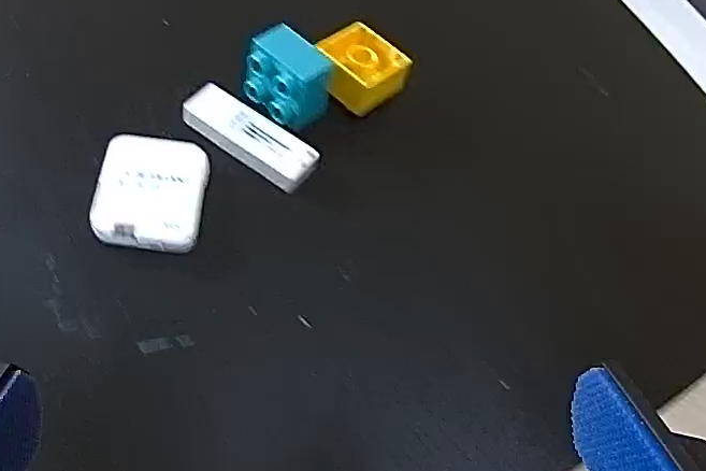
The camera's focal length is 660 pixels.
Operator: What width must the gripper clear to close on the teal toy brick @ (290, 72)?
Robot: Something like 4.1 centimetres.
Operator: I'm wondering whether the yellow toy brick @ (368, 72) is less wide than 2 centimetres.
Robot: No.
